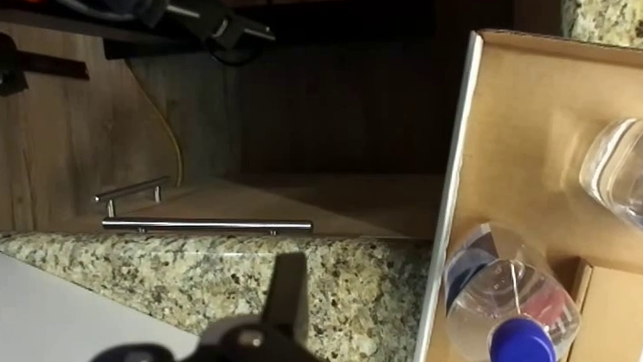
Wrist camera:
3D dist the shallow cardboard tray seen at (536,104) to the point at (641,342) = 0.187 meters
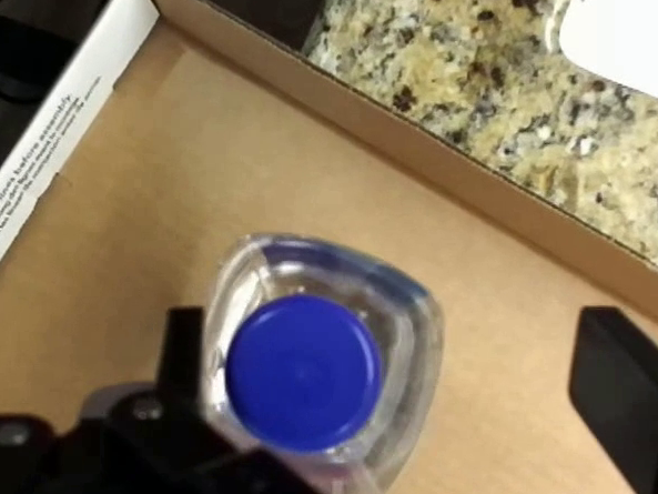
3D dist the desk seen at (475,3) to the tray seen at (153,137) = 0.146 meters
